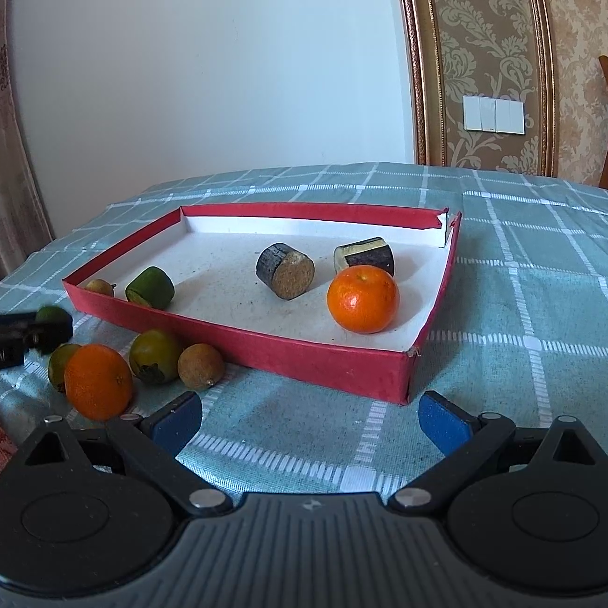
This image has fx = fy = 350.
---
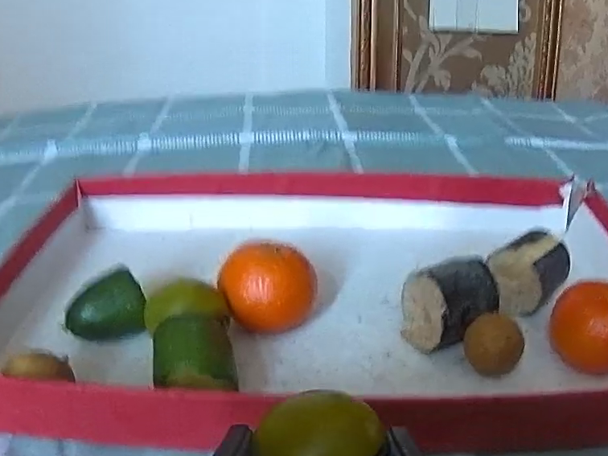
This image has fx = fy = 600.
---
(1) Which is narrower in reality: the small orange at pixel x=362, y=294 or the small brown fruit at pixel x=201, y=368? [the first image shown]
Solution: The small brown fruit.
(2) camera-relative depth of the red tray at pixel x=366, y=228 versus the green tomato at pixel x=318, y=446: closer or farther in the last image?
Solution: Farther.
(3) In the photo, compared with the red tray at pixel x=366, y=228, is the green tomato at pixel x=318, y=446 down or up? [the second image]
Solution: Down.
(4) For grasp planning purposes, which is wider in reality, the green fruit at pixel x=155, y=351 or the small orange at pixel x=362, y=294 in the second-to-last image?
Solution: The small orange.
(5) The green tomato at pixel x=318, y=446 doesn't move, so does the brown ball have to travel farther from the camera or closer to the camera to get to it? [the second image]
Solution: Closer.
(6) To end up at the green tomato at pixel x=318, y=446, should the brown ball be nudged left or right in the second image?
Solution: Left.
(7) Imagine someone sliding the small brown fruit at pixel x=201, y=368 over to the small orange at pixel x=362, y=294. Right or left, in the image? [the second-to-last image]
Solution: Right.
